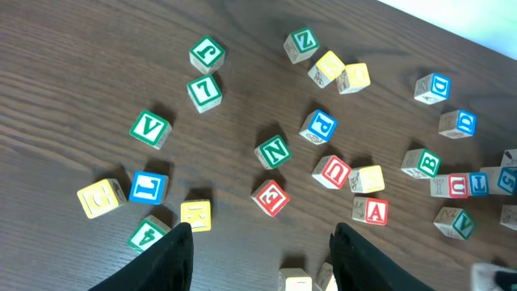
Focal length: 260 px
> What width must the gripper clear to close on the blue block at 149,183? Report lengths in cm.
approximately 3.1 centimeters
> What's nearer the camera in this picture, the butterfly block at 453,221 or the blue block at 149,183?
the blue block
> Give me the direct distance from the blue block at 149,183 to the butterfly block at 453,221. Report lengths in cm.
approximately 37.4 centimeters
